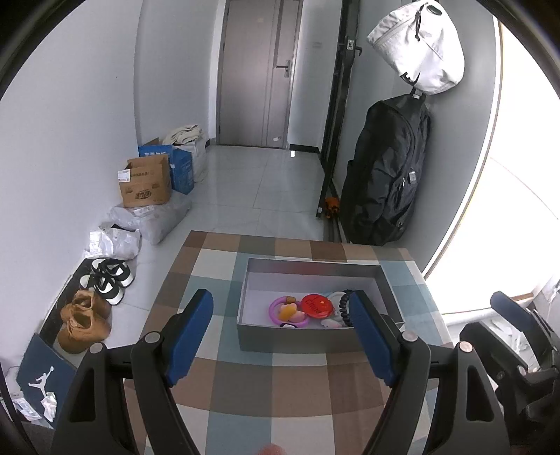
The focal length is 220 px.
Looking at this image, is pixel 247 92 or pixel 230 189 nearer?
pixel 230 189

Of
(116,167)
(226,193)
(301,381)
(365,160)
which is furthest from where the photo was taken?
(226,193)

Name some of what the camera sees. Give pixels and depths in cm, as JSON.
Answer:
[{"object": "grey cardboard box", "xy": [311, 341], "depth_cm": 20.6}]

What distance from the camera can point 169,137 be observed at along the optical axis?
3.943 ft

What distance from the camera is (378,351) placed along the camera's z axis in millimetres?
71

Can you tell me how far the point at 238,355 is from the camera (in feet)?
0.72

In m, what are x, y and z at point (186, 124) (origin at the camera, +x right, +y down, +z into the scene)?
(-0.838, -1.038, 1.623)

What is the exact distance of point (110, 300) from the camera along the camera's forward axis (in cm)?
61.4

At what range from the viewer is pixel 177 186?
118.9 centimetres

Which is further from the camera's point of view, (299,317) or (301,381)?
(299,317)

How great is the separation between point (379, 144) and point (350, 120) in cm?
80.8

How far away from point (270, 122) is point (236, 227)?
1659 millimetres

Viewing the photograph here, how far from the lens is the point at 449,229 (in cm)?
37.6

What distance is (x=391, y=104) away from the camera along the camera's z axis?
0.42 metres

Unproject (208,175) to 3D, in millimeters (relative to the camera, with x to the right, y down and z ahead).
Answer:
(-570, -506, 1619)

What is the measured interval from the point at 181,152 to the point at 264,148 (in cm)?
135.6

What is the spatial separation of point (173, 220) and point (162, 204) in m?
0.11

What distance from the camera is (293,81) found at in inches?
73.76
